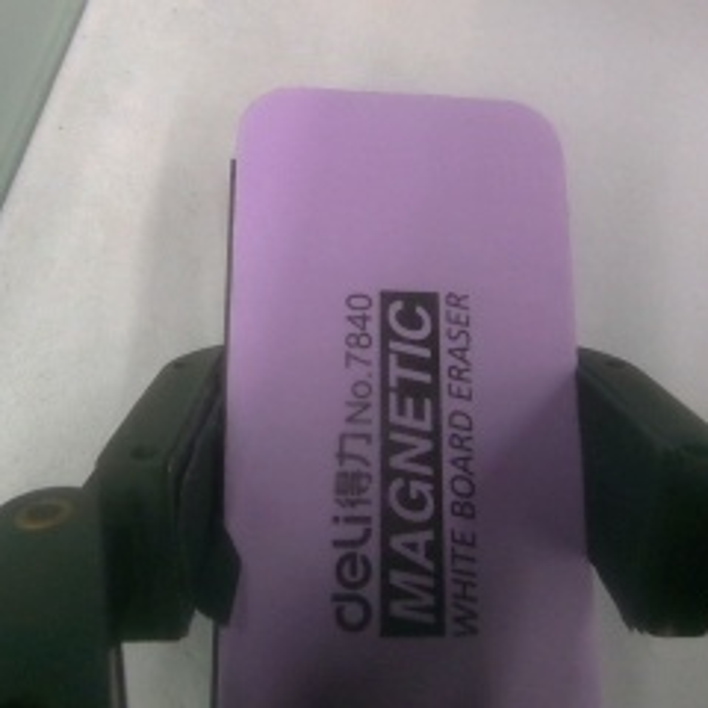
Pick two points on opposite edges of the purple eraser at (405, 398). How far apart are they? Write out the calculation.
Real size: about 4.3 cm
Opposite edges: (228, 398), (573, 398)
Size in pixels = 573 - 228 = 345 px
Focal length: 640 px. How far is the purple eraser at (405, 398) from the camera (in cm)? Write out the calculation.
Distance = focal length * real size / size in pixels = 640 * 4.3 / 345 = 8.0 cm
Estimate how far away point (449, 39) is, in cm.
13.4
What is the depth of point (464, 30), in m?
0.13
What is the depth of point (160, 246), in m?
0.12
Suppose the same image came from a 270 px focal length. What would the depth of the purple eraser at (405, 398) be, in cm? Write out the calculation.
Distance = focal length * real size / size in pixels = 270 * 4.3 / 345 = 3.4 cm
